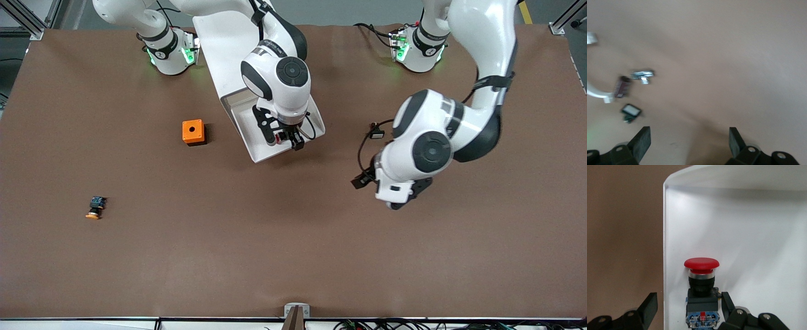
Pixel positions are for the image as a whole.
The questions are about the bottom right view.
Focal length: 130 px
Is the spot at pixel (628, 262) or the spot at pixel (744, 175) the nearer one?
The spot at pixel (744, 175)

How far away does the button located at (702, 264) sit from the point where this was shot?
Roughly 143 mm

does the camera sit more than 500 mm from the spot at pixel (594, 312)
True or false?
False

Compute the depth of the spot at pixel (759, 269) in camera coordinates.
Roughly 177 mm

please estimate depth for the spot at pixel (766, 185)
Roughly 163 mm

Determine whether the spot at pixel (800, 302) is positioned at a distance of less than 100 mm from the camera. True or false?
False

